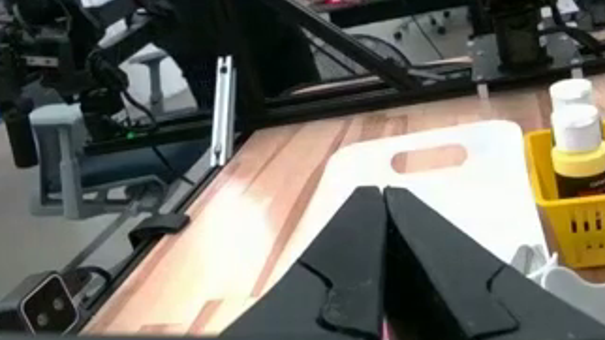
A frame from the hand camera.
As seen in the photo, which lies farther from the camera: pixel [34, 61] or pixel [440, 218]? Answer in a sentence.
Pixel [34, 61] is the more distant one.
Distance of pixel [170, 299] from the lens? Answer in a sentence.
That's 501 mm.
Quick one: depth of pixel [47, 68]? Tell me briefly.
802 mm, roughly.
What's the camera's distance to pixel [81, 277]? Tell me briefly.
Somewhere near 519 mm.
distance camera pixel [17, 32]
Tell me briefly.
765 mm, roughly.
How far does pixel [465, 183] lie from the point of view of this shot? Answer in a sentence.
That's 461 mm.
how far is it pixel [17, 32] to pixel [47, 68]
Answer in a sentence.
They're about 59 mm apart.
